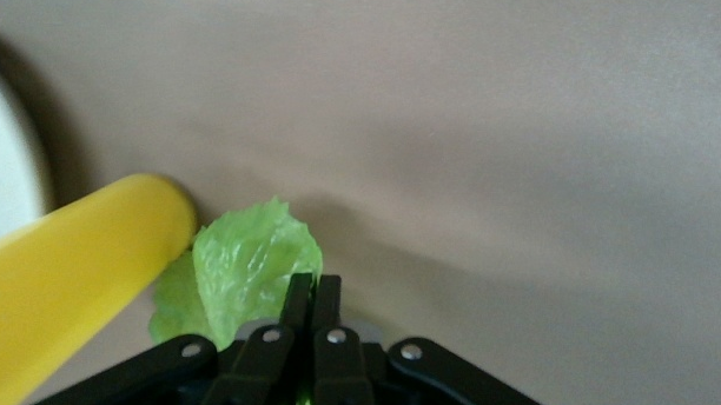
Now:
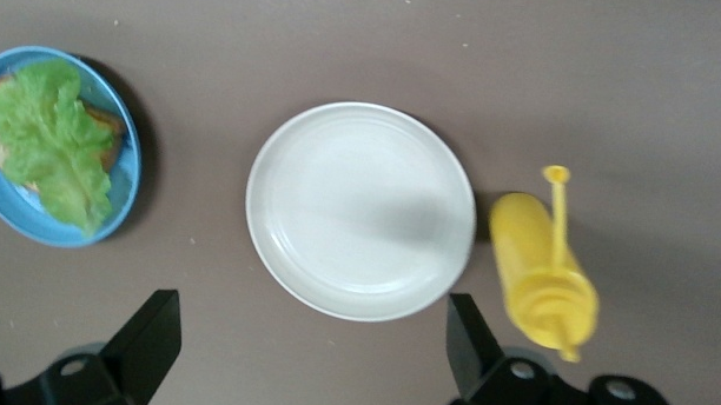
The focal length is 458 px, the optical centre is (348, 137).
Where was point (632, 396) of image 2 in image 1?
on the gripper
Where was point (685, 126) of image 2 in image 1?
[399, 84]
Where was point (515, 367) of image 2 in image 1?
on the gripper
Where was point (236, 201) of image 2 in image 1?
out of view
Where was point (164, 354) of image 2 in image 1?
on the gripper
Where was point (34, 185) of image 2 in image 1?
out of view
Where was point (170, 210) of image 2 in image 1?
out of view
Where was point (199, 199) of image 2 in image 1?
out of view
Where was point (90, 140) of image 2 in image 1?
out of view
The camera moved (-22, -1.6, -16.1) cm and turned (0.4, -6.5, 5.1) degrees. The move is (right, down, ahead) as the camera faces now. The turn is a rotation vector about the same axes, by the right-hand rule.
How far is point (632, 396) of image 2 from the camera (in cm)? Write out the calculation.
In image 1: it moves with the camera, so can't triangulate
Depth ≈ 9.2 cm
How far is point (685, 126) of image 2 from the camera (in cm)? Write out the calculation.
In image 1: (399, 84)
Lens distortion: small
Without the rotation = (399, 84) rotated by (-0.4, 6.5, -5.1) degrees = (447, 80)
Parallax in x = 447 - 685 = -238 px
Pixels from centre = 447 - 348 = 99 px
Depth = (focal length × move right - pixels from centre × move ahead) / parallax = (458 × (-22) - 99 × (-16.1)) / (-238) = (-10076 - (-1593.9)) / (-238) = -8482.1 / (-238) = 35.6 cm
